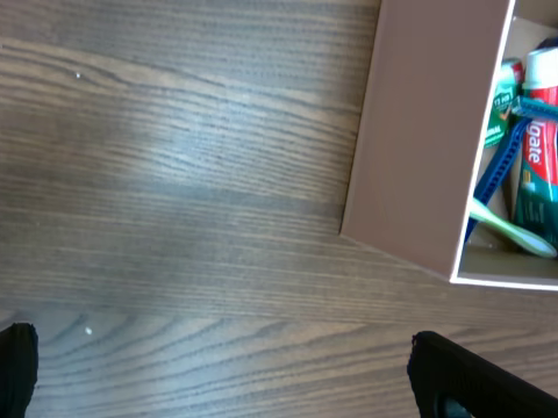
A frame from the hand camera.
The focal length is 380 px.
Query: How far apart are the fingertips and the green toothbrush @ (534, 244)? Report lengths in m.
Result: 0.307
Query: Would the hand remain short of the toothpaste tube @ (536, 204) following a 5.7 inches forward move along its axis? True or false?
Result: true
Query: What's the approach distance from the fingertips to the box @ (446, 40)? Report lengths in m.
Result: 0.148
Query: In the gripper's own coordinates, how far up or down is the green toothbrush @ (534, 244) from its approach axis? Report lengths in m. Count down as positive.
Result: 0.078
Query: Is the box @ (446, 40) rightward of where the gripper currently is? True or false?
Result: true
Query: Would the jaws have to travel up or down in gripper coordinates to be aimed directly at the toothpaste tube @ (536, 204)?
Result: down
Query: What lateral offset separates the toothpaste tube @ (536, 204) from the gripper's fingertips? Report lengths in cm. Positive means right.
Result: 23.7
